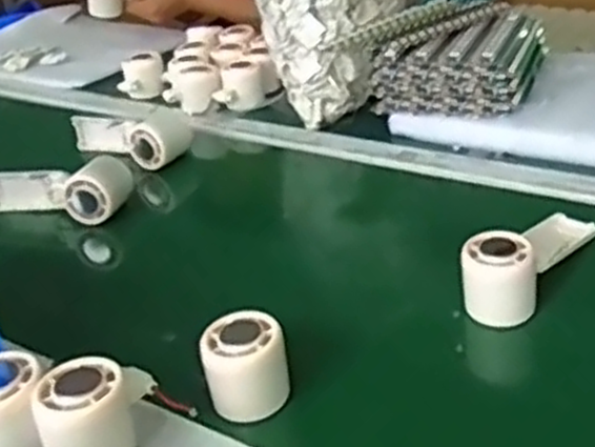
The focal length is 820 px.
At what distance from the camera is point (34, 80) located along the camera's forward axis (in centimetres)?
129.7

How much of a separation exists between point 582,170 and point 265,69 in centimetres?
46.1

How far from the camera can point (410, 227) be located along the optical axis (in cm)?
114.9

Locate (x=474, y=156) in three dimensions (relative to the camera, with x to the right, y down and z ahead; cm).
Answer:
(19.4, -7.4, 88.2)

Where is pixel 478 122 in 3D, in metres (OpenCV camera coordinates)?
(0.205, -0.114, 0.904)

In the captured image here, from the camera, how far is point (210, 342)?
581 millimetres

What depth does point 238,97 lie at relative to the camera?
107.1 cm

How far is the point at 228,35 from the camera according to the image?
47.61 inches

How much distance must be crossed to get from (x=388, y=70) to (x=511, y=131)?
0.157 metres

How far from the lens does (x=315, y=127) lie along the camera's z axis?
3.280 feet

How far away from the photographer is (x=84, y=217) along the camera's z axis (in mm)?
871

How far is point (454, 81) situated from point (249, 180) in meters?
0.341

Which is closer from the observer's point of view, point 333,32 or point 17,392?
point 17,392

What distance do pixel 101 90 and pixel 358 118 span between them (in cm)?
43.1

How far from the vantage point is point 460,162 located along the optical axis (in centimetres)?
87.1

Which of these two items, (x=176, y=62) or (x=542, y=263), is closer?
(x=542, y=263)

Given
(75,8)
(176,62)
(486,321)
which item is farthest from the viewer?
(75,8)

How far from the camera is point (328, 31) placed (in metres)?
0.965

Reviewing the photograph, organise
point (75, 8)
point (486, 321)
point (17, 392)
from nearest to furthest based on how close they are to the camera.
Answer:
1. point (17, 392)
2. point (486, 321)
3. point (75, 8)

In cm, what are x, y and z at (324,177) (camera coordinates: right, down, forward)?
(3.7, -6.4, 110.1)

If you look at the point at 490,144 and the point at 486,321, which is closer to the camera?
the point at 486,321

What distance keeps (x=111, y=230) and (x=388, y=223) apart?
1.383 ft

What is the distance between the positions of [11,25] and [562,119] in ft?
3.454
